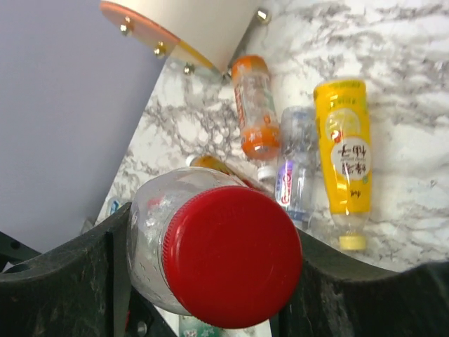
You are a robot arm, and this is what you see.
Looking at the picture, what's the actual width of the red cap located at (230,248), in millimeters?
Looks like 35 mm.
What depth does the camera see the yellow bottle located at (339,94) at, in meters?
It's about 0.384 m away.
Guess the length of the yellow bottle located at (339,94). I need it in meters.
I'd put the yellow bottle located at (339,94) at 0.214 m.
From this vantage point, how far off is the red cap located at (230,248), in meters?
Around 0.075 m.
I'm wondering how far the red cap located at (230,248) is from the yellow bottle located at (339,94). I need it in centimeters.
The distance is about 36.6 cm.
